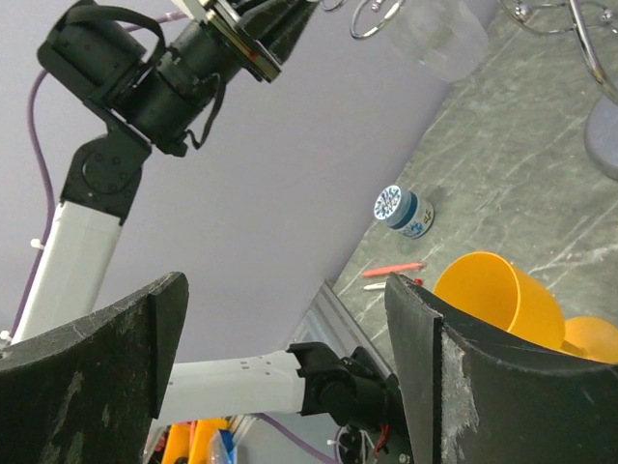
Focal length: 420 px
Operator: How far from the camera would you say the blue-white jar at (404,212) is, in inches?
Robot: 24.5 inches
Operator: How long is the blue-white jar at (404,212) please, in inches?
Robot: 3.5 inches
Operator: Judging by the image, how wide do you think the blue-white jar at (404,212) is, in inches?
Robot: 2.4 inches
